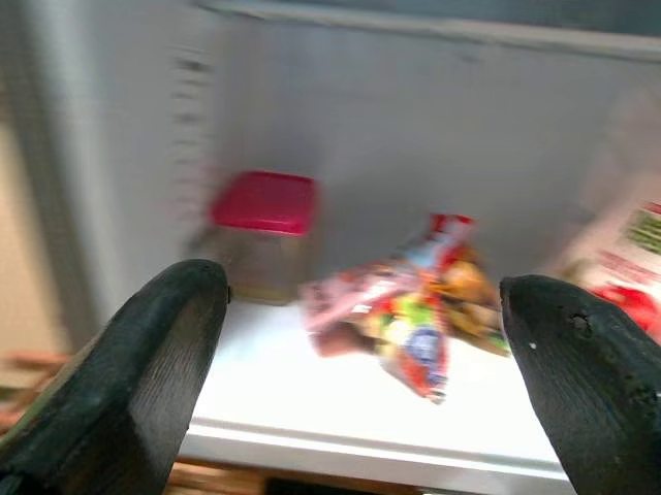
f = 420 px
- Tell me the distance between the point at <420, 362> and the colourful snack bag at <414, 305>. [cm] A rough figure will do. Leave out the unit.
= 3
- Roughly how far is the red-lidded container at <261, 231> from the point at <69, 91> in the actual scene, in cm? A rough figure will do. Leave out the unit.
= 14
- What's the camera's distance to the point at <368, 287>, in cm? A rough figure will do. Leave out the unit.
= 26
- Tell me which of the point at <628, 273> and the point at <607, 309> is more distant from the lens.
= point at <628, 273>
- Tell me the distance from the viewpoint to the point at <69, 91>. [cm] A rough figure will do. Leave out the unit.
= 14
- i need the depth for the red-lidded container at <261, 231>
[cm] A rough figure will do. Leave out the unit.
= 26
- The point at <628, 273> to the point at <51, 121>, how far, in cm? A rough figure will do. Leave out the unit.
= 32
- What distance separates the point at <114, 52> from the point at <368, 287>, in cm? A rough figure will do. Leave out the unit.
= 18
